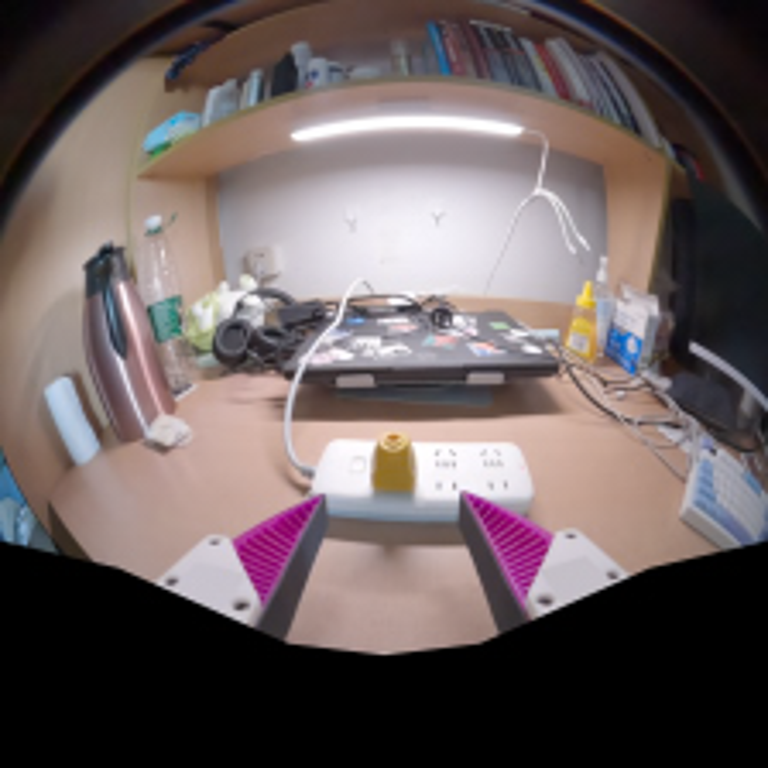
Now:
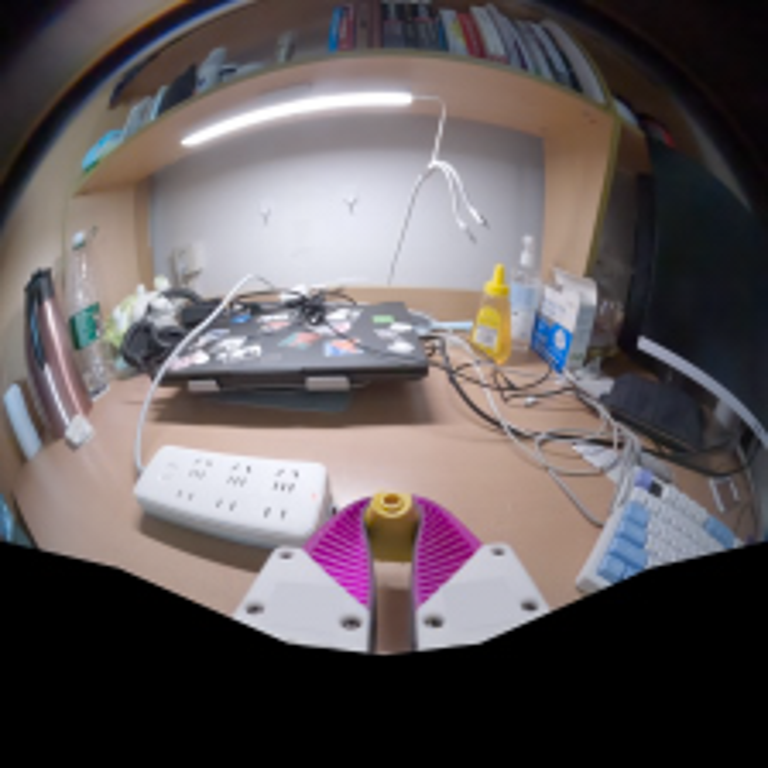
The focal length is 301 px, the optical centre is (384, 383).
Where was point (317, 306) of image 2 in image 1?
[446, 311]
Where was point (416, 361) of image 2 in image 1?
[554, 361]
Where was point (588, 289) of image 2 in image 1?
[651, 303]
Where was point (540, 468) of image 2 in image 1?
[641, 443]
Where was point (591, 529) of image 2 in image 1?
[679, 483]
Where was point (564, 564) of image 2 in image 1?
[670, 504]
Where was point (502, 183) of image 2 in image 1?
[567, 203]
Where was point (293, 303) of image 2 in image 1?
[404, 308]
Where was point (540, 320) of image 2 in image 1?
[613, 329]
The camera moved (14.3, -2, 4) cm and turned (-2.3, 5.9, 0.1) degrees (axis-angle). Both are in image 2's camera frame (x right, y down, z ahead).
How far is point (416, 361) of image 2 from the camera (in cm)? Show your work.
Match in image 1: (554, 361)
Lens distortion: too large to triangulate
Estimated depth ≈ 32.0 cm
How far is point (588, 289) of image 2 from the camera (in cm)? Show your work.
Match in image 1: (651, 303)
Lens distortion: too large to triangulate
Estimated depth ≈ 36.7 cm
